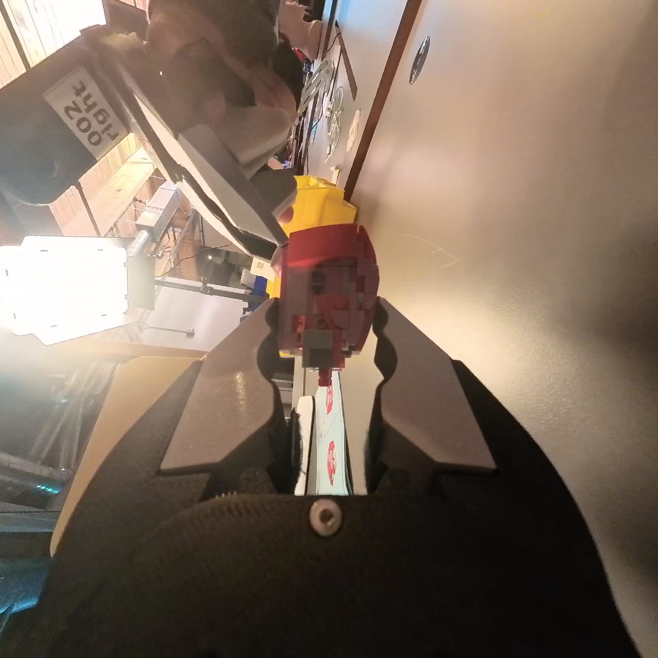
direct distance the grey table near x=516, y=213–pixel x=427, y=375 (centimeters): 10.5
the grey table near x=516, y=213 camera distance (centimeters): 13.4
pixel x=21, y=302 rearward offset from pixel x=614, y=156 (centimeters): 53.7
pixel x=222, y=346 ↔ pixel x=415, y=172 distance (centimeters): 23.8
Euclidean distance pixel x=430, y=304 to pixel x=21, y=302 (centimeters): 89.5
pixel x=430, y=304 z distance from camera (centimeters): 19.2
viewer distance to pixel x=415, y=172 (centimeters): 24.7
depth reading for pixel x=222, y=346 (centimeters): 9.9
